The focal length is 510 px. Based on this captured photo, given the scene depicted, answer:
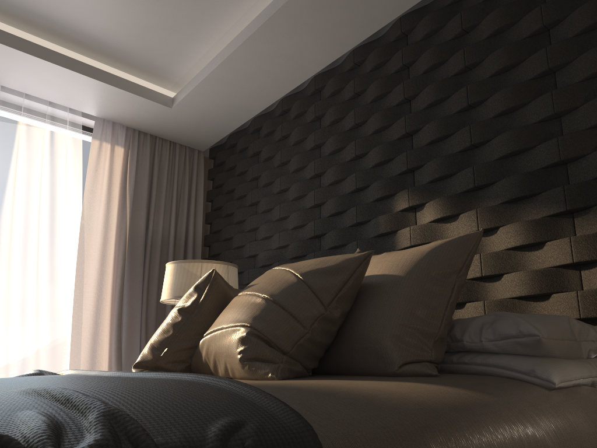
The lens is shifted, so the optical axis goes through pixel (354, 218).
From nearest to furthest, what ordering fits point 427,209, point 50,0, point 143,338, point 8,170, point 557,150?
point 557,150
point 427,209
point 50,0
point 8,170
point 143,338

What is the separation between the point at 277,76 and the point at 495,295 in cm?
213

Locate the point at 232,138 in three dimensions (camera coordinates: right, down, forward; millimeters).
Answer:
(-1019, -668, 4267)

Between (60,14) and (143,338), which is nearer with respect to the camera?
(60,14)

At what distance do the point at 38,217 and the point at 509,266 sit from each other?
10.4 ft

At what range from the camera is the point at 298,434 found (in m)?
0.78

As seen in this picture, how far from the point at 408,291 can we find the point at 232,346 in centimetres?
56

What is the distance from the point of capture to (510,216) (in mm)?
2138

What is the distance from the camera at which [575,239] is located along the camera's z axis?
188 cm

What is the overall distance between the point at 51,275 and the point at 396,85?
8.89ft

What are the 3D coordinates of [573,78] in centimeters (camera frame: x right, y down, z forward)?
(86, -55, 201)

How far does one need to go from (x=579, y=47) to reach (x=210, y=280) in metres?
1.67

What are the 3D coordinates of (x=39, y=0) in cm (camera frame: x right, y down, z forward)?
(-181, -125, 295)

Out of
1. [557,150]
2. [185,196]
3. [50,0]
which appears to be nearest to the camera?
[557,150]

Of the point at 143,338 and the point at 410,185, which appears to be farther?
the point at 143,338

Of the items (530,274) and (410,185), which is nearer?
(530,274)

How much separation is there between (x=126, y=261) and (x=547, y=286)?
3.12 meters

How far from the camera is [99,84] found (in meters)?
3.51

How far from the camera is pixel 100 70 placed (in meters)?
3.48

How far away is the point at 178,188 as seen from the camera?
4.41 metres

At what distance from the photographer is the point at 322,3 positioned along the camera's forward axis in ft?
8.99

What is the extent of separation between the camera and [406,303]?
1592 mm

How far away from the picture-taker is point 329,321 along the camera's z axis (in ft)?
5.28
